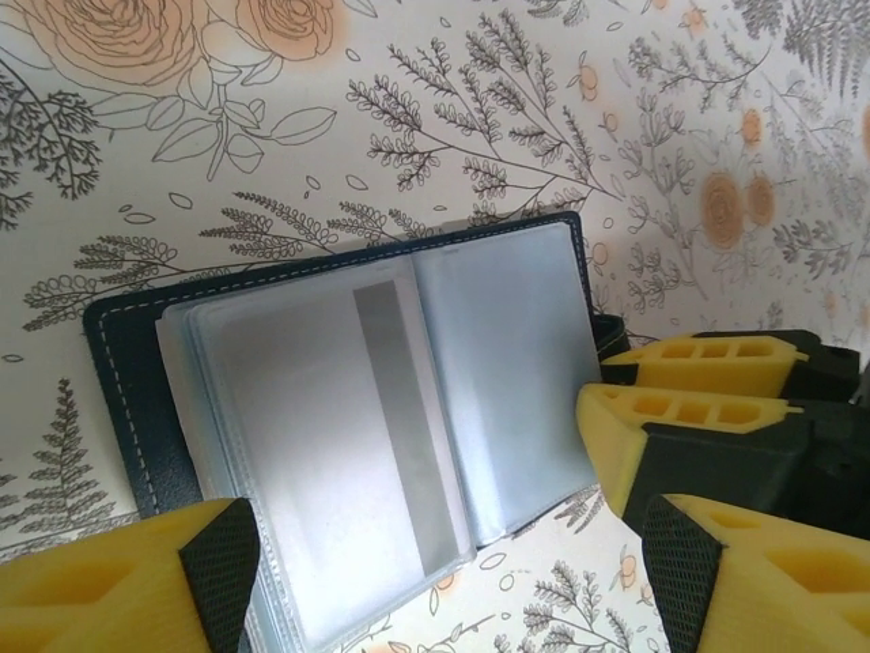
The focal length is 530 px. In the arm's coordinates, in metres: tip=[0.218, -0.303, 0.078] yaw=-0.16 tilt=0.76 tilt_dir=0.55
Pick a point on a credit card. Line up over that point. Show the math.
Credit card: at (306, 408)
Where the gripper would land: (332, 465)
Gap right in the image: about -0.006 m
Gap up in the image: about 0.015 m
Image right, in the arm's axes = (cos(yaw), sin(yaw)) = (cos(-0.16), sin(-0.16)) = (0.987, -0.159)
Image up, in the arm's axes = (-sin(yaw), cos(yaw)) = (0.159, 0.987)
Move = gap right * image right + gap up * image up = -0.006 * (0.987, -0.159) + 0.015 * (0.159, 0.987) = (-0.004, 0.016) m
Goal = tip + move = (0.218, -0.303) + (-0.004, 0.016) = (0.214, -0.287) m
Length of the move = sqrt((-0.004)^2 + 0.016^2) = 0.016 m
Lined up already (within 0.02 m)? 0.016 < 0.02, so yes
